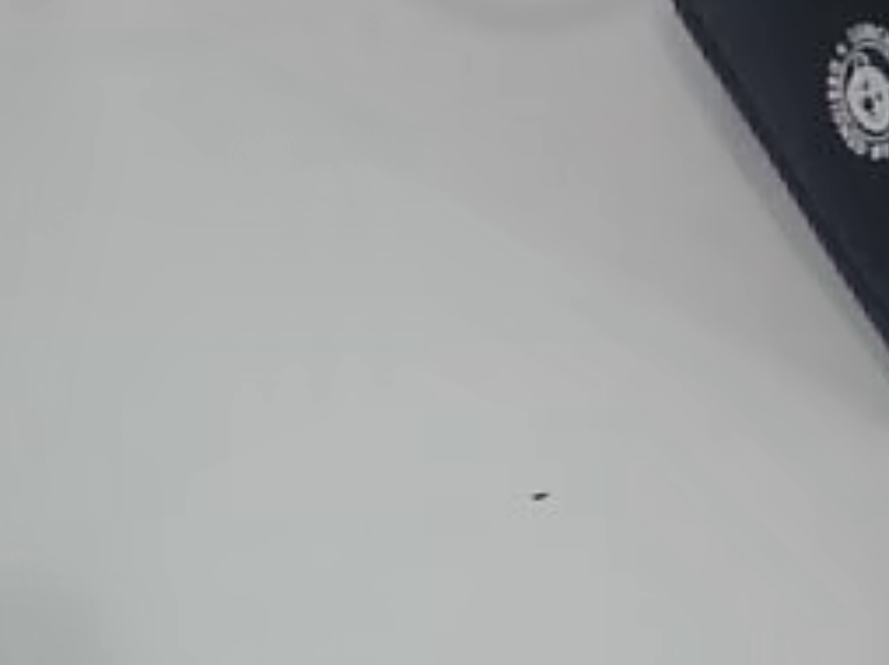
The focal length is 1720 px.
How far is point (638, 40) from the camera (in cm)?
56.7
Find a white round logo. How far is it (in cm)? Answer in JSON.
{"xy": [869, 75], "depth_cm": 45.0}
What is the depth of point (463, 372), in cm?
48.0
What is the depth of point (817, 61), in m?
0.47
